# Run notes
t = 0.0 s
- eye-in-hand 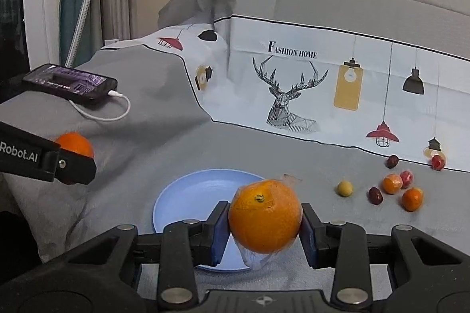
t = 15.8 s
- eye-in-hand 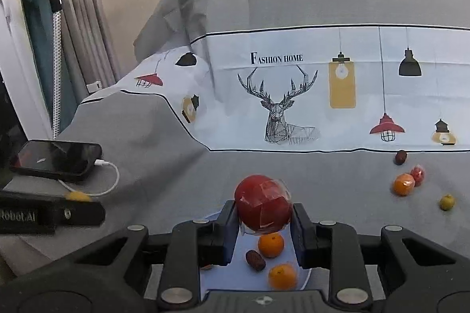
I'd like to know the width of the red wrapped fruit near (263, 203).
1.0 inches.
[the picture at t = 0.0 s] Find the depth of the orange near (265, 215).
4.8 inches.
